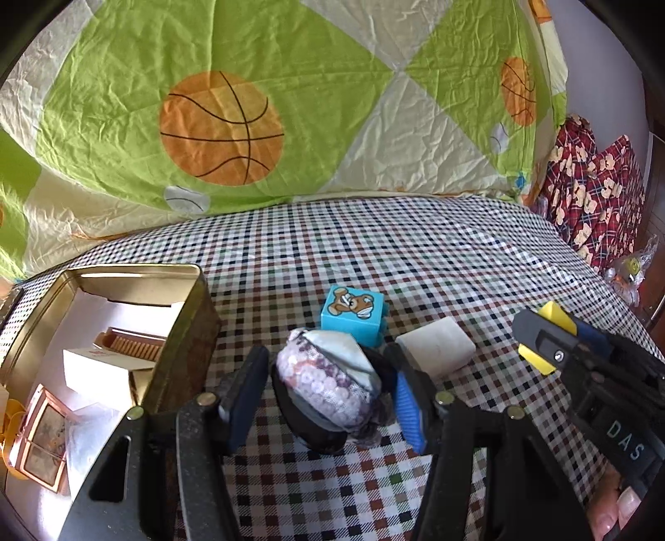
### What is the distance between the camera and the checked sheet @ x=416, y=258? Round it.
26 centimetres.

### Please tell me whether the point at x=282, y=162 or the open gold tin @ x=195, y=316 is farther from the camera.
The point at x=282, y=162.

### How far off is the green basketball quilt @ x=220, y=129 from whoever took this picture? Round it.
25 centimetres.

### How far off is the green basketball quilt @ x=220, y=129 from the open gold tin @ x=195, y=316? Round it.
23 centimetres.

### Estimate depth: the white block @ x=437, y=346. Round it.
15 centimetres.

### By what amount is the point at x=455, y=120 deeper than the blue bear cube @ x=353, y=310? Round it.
15 centimetres.

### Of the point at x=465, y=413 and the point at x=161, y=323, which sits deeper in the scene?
The point at x=161, y=323.

